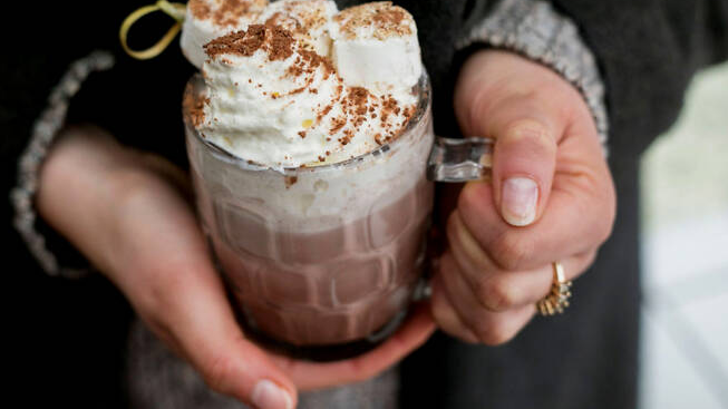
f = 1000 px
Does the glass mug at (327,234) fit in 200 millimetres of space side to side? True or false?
True.
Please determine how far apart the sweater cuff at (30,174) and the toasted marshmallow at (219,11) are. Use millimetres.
110
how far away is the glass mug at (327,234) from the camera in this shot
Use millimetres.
324
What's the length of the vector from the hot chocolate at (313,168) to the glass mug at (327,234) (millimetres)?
31
